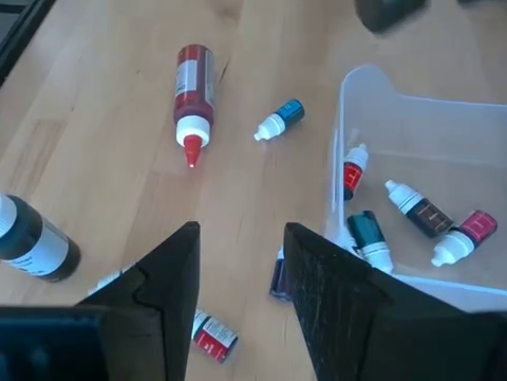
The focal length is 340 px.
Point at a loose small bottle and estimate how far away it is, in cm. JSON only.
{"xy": [280, 116], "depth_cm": 28.6}
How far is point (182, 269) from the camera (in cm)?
7.6
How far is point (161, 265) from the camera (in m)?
0.08
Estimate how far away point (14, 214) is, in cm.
18.5
